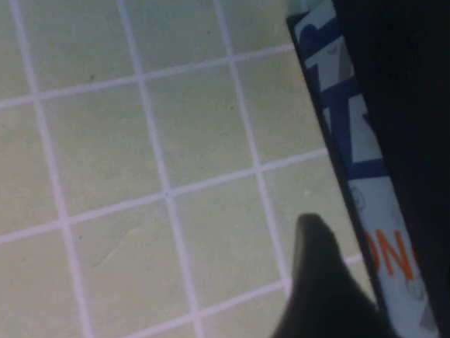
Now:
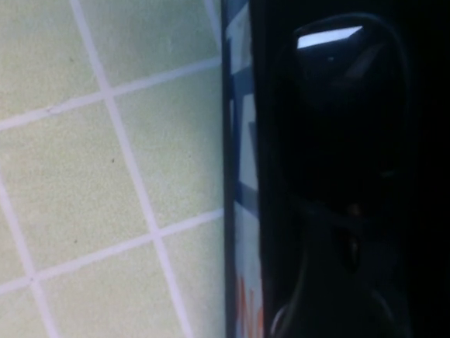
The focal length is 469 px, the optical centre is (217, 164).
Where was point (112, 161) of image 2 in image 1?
[231, 108]
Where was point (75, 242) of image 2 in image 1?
[201, 168]
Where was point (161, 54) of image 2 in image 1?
[270, 36]
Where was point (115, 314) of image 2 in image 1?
[225, 228]
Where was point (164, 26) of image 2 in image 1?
[273, 15]
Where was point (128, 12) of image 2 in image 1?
[249, 3]
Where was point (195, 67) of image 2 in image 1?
[293, 48]
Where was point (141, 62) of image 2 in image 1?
[256, 39]
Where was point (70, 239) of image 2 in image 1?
[197, 166]
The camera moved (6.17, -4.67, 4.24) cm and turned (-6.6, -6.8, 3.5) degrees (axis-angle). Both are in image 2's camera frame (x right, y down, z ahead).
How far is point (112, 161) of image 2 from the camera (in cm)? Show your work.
Match in image 1: (231, 108)
Lens distortion: small
Without the rotation = (231, 108) rotated by (6.6, 6.8, -3.5) degrees = (283, 49)
Parallax in x = 283 - 112 = 171 px
Pixels from centre = 283 - 217 = 66 px
Depth = (focal length * move right - pixels from centre * move ahead) / parallax = (469 * 6.17 - 66 * 4.24) / 171 = (2893.73 - 279.84) / 171 = 2613.89 / 171 = 15.3 cm
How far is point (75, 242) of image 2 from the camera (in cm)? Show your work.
Match in image 1: (201, 168)
Lens distortion: small
Without the rotation = (201, 168) rotated by (6.6, 6.8, -3.5) degrees = (255, 113)
Parallax in x = 255 - 75 = 180 px
Pixels from centre = 255 - 217 = 38 px
Depth = (focal length * move right - pixels from centre * move ahead) / parallax = (469 * 6.17 - 38 * 4.24) / 180 = (2893.73 - 161.12) / 180 = 2732.61 / 180 = 15.2 cm
